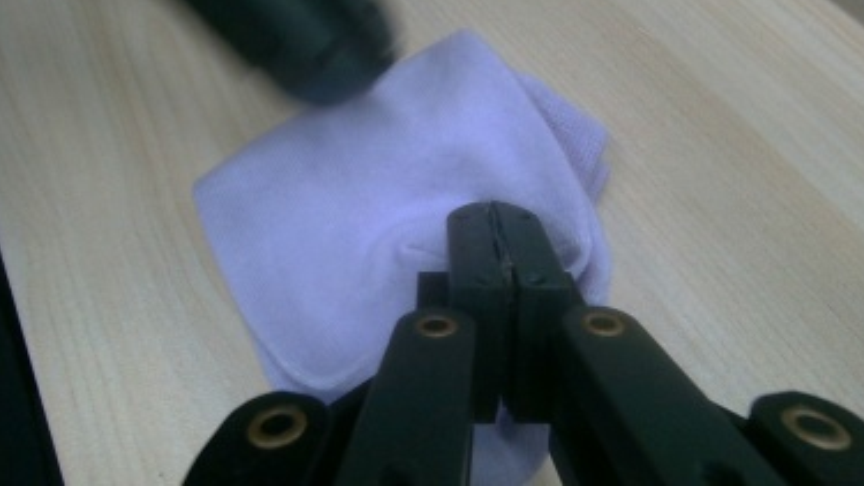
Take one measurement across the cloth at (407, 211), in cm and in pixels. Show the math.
Real size ≈ 9.7 cm
Opposite edges: (224, 278), (605, 140)
Size in the image = sqrt((605 - 224)^2 + (278 - 140)^2) = 405 px
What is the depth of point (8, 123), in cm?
16.0
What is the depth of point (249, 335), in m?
0.126
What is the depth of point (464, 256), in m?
0.080
